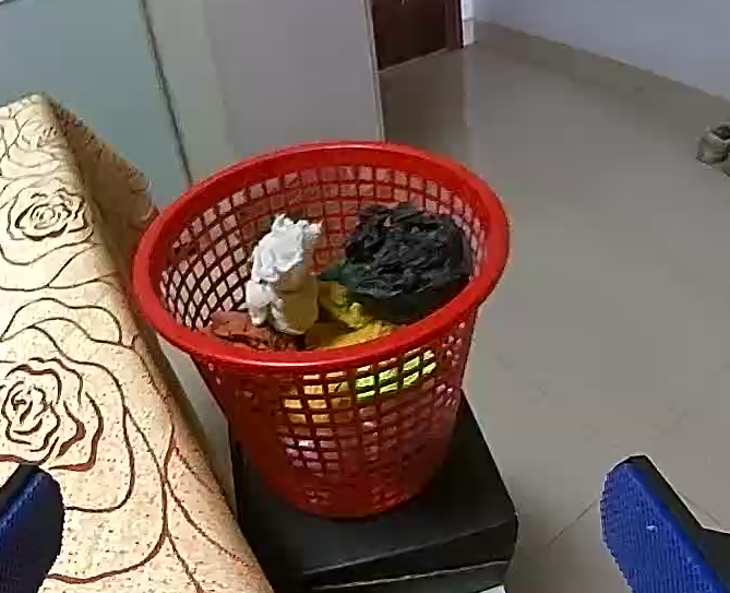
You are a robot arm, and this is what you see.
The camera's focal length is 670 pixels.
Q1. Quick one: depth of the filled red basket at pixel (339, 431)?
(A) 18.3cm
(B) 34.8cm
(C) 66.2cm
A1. (B)

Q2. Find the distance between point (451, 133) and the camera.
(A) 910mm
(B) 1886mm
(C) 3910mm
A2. (B)

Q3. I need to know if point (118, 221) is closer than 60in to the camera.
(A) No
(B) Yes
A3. (B)

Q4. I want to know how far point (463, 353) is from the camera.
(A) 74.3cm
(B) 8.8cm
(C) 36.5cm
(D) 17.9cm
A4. (C)

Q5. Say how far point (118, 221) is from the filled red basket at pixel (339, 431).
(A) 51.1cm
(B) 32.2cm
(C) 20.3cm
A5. (A)

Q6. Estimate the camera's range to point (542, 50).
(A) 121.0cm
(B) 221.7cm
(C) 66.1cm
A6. (B)

